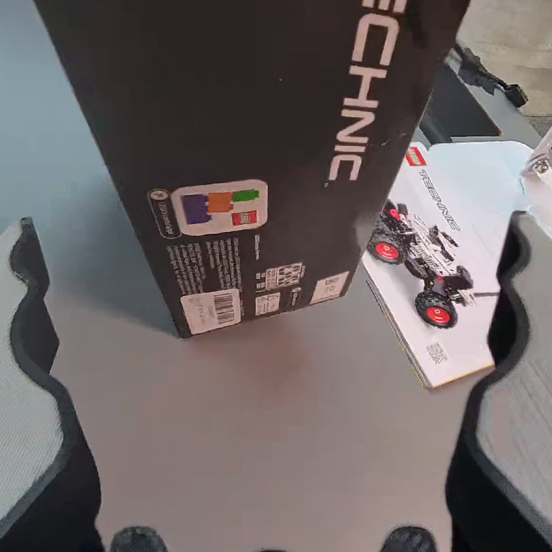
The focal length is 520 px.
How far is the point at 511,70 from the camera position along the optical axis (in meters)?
2.387

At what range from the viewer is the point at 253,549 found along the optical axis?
23.4 centimetres

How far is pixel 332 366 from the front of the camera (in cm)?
30.2

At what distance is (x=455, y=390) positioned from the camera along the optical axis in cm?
32.7

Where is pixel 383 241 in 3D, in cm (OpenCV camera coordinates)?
(7.8, -2.6, 37.4)

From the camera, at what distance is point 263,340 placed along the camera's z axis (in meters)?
0.294

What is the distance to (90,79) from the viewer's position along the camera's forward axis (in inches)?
4.90

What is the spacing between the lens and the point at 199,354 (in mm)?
275

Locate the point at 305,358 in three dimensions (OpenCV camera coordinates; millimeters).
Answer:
(18, 45, 298)

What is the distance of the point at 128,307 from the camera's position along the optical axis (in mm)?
273

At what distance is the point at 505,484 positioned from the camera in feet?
0.220
